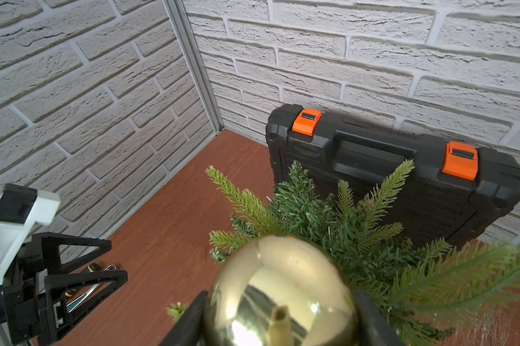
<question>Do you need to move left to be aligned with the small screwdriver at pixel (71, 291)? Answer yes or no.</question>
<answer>yes</answer>
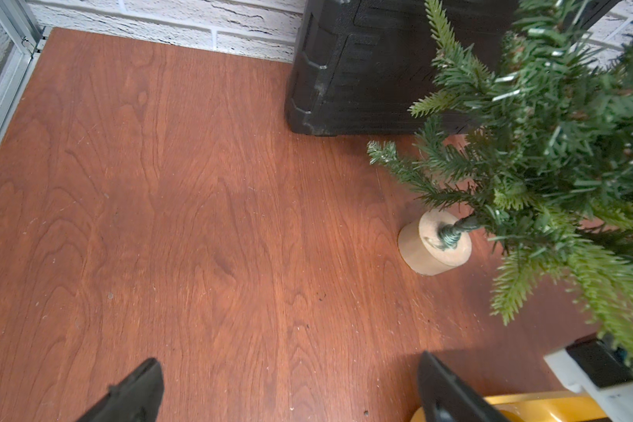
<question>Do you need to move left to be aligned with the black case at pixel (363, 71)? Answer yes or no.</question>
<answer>no</answer>
